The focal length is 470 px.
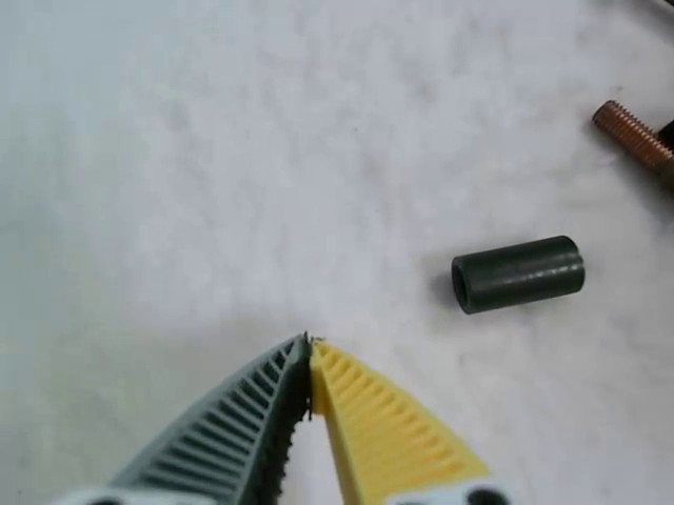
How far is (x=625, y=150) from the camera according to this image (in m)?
0.161

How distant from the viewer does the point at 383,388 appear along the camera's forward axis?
0.105 meters

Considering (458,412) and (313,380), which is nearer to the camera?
(313,380)

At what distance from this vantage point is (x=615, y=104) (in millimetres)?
158

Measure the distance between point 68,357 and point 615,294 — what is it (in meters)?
0.173

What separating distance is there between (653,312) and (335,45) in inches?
5.51

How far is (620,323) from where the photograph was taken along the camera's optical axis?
0.480ft

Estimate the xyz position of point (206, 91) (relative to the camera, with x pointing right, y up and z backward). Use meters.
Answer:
(-0.048, 0.059, -0.174)

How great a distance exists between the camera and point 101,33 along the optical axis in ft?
0.599

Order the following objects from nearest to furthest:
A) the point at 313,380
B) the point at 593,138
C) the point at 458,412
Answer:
the point at 313,380 < the point at 458,412 < the point at 593,138

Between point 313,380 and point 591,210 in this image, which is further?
point 591,210

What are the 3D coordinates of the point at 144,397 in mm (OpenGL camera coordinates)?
(-60, -45, -147)

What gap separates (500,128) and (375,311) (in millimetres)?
77

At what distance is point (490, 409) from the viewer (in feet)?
0.465

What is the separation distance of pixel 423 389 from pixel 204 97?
4.99 inches

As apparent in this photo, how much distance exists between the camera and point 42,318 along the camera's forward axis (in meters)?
0.155

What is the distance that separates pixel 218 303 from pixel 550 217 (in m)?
0.112

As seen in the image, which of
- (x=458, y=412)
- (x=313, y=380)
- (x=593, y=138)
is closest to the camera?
(x=313, y=380)

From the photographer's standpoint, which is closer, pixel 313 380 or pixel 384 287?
pixel 313 380

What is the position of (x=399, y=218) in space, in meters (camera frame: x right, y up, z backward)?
(0.020, 0.012, -0.158)

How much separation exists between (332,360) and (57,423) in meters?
0.094

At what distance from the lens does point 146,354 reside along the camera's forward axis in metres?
0.150

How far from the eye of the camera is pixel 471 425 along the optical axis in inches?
5.55
